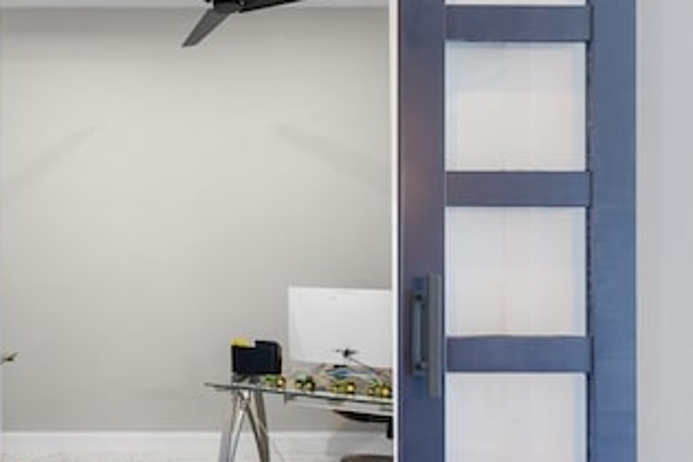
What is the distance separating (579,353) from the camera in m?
1.91

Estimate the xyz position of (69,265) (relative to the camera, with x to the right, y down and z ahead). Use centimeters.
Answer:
(-173, 21, 441)

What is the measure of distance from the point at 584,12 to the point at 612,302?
71 centimetres

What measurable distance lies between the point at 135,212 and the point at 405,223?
3010 millimetres

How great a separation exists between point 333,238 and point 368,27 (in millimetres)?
1339

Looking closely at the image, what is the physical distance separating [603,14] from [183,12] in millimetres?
3208

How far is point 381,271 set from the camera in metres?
4.72

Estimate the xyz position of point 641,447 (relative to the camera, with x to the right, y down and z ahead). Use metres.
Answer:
(0.74, 0.56, 2.01)

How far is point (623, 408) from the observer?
192cm

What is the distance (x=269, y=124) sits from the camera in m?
4.64

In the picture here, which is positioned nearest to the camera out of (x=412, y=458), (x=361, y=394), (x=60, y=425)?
(x=412, y=458)

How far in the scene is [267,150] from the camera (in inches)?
183

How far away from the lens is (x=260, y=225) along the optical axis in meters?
4.62

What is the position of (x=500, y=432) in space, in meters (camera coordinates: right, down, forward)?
(0.37, 0.51, 1.91)

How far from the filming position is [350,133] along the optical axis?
4728mm

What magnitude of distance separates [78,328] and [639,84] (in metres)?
3.50

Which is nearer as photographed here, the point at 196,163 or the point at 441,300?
the point at 441,300

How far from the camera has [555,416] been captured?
1.93m

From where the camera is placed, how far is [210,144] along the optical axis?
4578 millimetres

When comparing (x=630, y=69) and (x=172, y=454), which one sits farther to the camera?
(x=172, y=454)

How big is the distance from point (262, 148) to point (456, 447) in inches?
120

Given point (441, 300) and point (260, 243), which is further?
point (260, 243)

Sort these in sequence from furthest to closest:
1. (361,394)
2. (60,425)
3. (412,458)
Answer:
(60,425) > (361,394) > (412,458)
